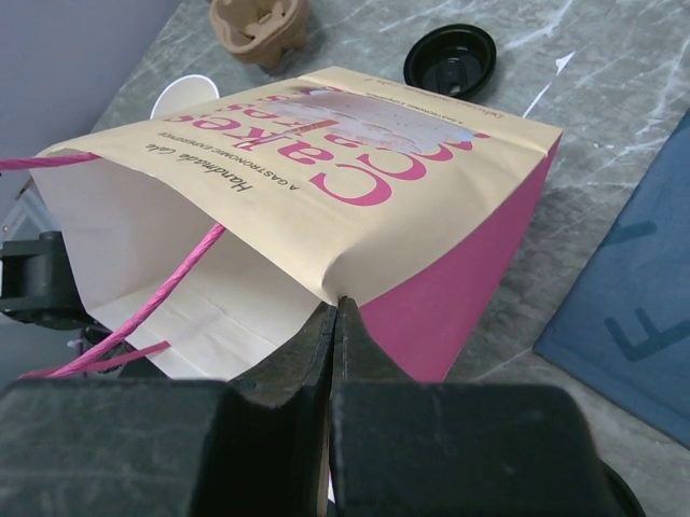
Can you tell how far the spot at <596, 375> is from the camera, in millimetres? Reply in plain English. From the lens, the spot at <596, 375> is about 331 millimetres away.
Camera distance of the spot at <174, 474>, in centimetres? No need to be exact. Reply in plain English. The z-distance from the camera to the spot at <174, 474> is 3 centimetres.
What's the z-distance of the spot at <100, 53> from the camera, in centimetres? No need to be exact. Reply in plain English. The distance from the camera to the spot at <100, 53> is 59 centimetres.
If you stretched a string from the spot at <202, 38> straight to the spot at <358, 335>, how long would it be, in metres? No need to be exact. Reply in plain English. The segment joining the spot at <202, 38> and the spot at <358, 335> has a length of 0.60 metres.
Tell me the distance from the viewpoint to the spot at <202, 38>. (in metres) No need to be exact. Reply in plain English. The estimated depth of the spot at <202, 38> from the camera is 0.57 metres.
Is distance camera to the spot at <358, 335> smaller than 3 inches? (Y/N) N
